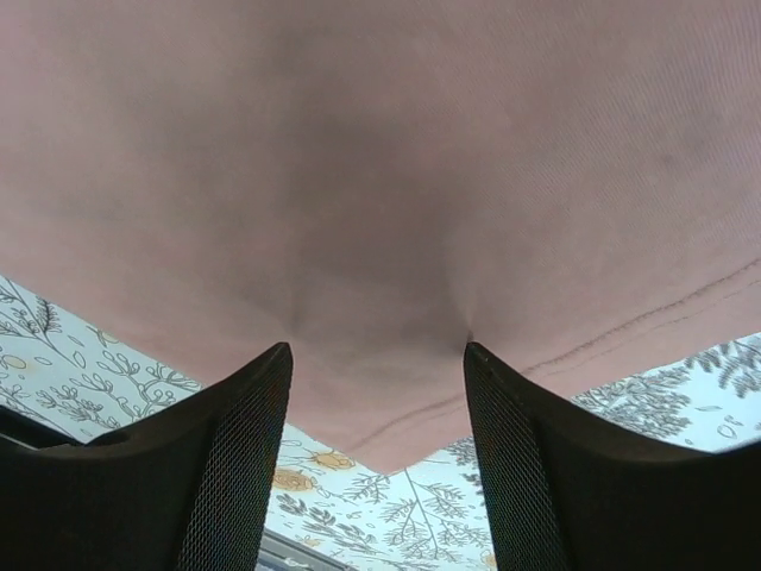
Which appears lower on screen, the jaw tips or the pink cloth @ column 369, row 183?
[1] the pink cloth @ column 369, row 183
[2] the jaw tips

2

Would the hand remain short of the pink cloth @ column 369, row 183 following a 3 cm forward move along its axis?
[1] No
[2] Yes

1

